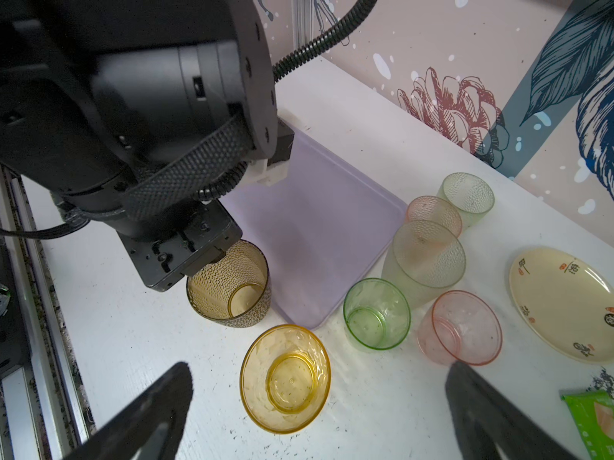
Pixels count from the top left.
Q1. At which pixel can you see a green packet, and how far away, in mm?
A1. 598,430, 269 mm

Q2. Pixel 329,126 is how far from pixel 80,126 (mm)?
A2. 505

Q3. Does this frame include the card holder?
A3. No.

